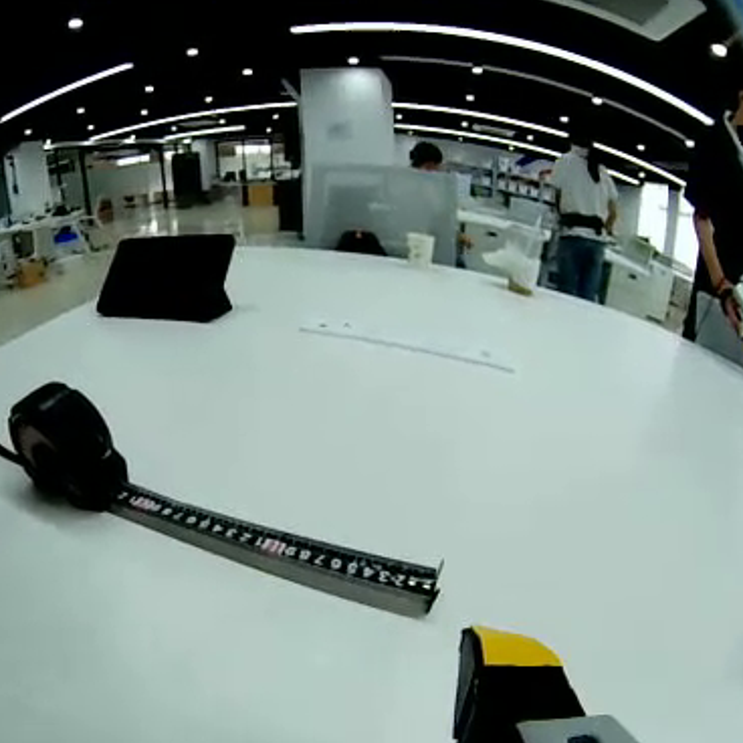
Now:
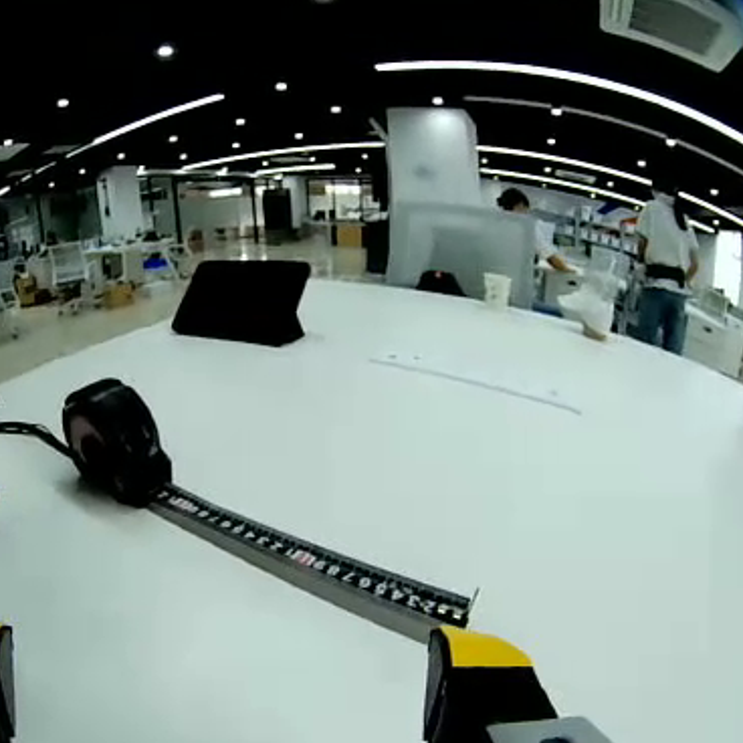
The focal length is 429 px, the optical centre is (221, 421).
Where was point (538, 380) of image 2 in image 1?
[470, 341]
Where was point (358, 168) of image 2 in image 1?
[268, 128]
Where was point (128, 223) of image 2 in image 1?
[36, 198]
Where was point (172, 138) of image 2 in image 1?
[79, 110]
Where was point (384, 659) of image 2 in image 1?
[364, 636]
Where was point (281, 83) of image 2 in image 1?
[193, 49]
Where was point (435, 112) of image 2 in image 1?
[350, 71]
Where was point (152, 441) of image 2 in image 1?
[106, 444]
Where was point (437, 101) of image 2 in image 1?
[352, 61]
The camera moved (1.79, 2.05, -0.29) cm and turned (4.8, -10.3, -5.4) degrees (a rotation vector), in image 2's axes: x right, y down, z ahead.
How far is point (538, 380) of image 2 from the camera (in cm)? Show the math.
Same point in image 1: (470, 341)
Lens distortion: too large to triangulate
Depth ≈ 42.8 cm
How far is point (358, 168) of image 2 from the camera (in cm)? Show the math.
Same point in image 1: (268, 128)
Lens distortion: too large to triangulate
Depth ≈ 455.7 cm
